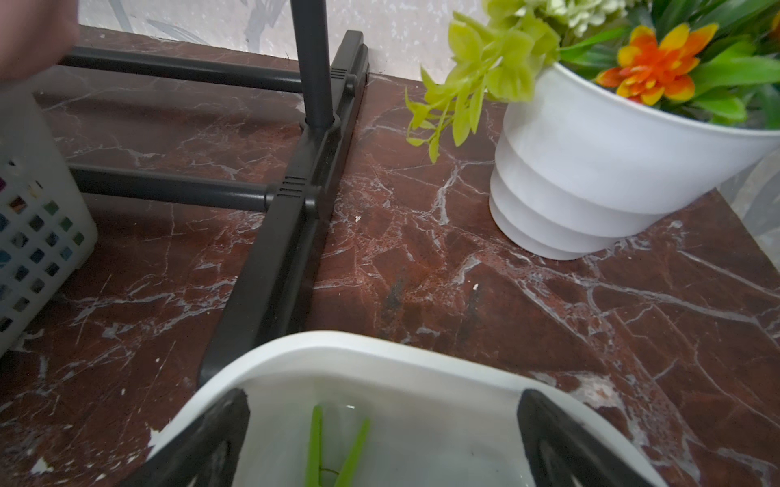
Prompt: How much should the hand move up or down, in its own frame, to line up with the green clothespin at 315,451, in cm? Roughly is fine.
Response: Down by 5 cm

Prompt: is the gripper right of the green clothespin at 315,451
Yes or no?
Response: Yes

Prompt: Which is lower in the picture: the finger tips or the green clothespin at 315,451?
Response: The green clothespin at 315,451

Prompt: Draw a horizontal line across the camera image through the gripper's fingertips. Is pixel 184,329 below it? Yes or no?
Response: No

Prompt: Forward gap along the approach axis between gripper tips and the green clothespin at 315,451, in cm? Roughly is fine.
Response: ~1 cm

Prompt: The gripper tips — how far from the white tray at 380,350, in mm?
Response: ~15 mm

